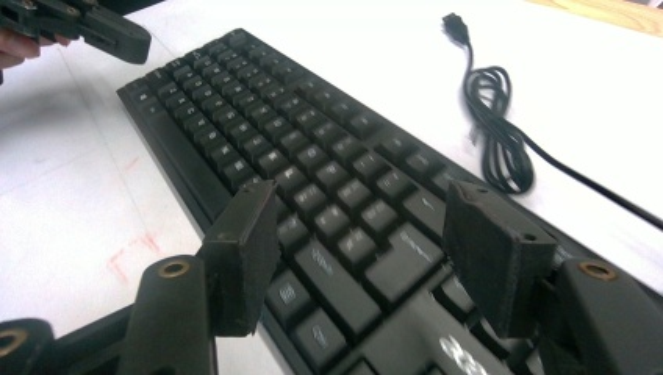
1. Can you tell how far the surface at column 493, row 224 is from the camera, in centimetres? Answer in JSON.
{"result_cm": 7.6}
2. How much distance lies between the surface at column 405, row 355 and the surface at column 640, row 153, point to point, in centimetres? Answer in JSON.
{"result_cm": 19.2}
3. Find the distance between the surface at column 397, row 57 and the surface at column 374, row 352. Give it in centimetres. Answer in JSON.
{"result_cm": 24.4}
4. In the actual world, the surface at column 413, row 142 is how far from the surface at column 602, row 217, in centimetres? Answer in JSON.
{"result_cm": 10.6}
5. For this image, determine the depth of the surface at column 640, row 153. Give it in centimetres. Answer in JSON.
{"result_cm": 20.2}
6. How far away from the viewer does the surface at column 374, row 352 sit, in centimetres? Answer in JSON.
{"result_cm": 13.3}
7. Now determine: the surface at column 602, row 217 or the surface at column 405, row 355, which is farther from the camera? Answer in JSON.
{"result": "surface at column 602, row 217"}
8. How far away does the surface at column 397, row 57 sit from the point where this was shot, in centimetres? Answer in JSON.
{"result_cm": 29.4}
